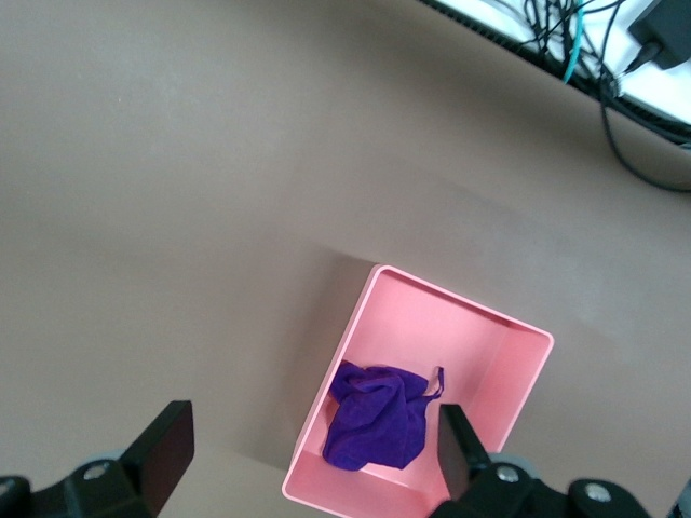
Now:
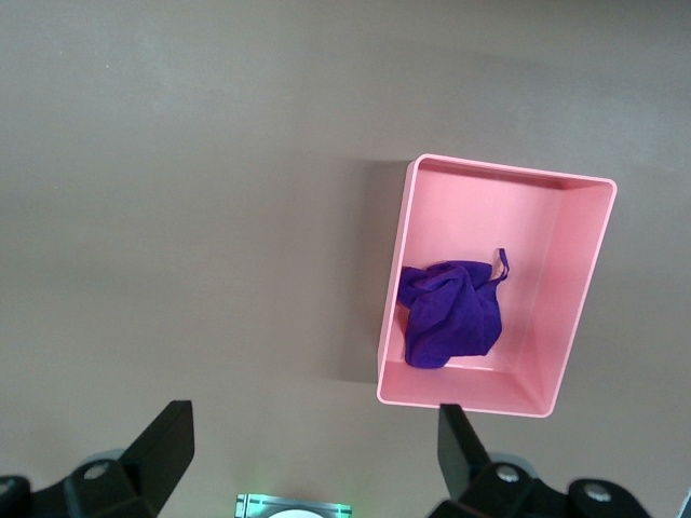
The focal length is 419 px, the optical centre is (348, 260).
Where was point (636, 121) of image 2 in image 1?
[584, 283]
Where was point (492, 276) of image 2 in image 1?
[426, 392]
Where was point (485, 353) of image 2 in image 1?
[402, 467]
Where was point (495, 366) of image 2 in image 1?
[409, 482]
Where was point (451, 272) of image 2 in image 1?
[388, 379]
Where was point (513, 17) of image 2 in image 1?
[496, 165]
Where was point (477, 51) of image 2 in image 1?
[459, 184]
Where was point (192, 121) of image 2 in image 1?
[183, 170]
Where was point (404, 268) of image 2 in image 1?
[344, 362]
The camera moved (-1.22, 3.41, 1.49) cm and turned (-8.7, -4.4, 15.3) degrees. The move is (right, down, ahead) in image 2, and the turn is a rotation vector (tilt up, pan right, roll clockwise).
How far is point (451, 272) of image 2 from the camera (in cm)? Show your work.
Match in image 1: (388, 379)
Lens distortion: small
With the camera's turn undone = (388, 379) rotated by (8.7, 4.4, -15.3) degrees = (440, 296)
Disparity in y = 296 - 272 = 24 px
Pixels from centre = 296 - 260 = 36 px
Depth = (focal length * move down - pixels from centre * move ahead) / disparity = (419 * 3.41 - 36 * 1.49) / 24 = (1428.79 - 53.64) / 24 = 1375.15 / 24 = 57.3 cm
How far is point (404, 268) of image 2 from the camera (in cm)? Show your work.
Match in image 1: (344, 362)
Lens distortion: small
With the camera's turn undone = (344, 362) rotated by (8.7, 4.4, -15.3) degrees = (394, 291)
Disparity in y = 291 - 268 = 23 px
Pixels from centre = 291 - 260 = 31 px
Depth = (focal length * move down - pixels from centre * move ahead) / disparity = (419 * 3.41 - 31 * 1.49) / 23 = (1428.79 - 46.19) / 23 = 1382.6 / 23 = 60.1 cm
